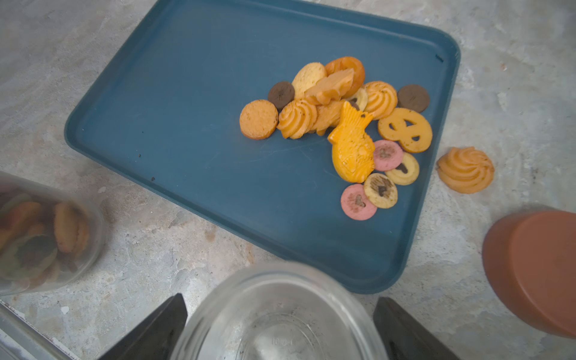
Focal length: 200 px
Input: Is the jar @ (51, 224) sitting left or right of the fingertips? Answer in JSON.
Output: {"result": "left"}
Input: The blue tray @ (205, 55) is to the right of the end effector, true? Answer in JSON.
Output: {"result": false}
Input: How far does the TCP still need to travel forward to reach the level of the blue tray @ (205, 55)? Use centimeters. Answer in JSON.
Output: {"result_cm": 23.7}
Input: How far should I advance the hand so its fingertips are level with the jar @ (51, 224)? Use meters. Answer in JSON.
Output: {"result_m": 0.072}
